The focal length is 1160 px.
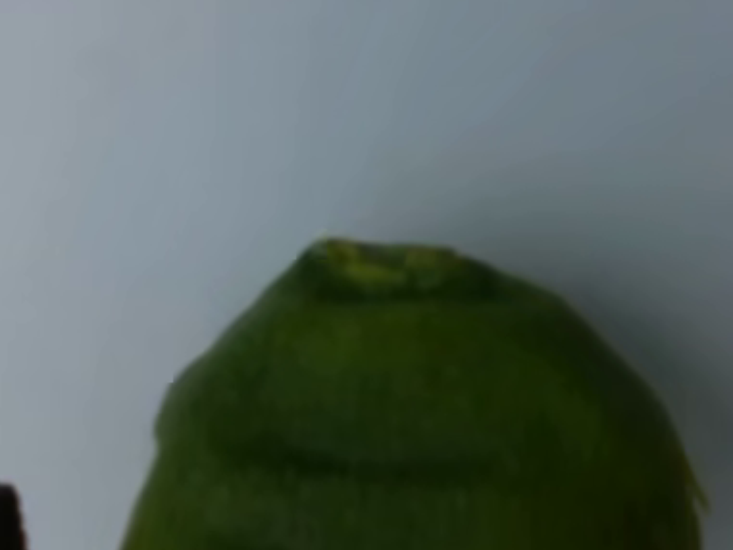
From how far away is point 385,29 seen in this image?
166mm

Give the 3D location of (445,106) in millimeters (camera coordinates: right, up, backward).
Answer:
(11, 24, -165)

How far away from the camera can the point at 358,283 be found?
11.7 cm

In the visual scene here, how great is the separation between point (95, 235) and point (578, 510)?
8.9 centimetres

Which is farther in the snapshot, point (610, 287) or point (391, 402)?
point (610, 287)

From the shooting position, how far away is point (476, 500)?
105mm

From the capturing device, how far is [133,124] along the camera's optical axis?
0.554 feet

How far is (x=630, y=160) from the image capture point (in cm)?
16.2

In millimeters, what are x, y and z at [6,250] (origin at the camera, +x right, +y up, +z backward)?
(-51, 4, -170)

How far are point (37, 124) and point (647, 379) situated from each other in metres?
0.094

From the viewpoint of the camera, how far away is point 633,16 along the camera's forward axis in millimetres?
162

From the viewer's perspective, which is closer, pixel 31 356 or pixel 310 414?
pixel 310 414

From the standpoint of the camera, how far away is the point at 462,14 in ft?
0.540

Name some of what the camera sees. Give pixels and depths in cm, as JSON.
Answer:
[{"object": "fruit", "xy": [412, 460], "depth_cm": 10.6}]

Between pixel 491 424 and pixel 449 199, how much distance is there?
2.44 inches

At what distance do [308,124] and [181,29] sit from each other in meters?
0.023

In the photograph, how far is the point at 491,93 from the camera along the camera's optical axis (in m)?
0.164
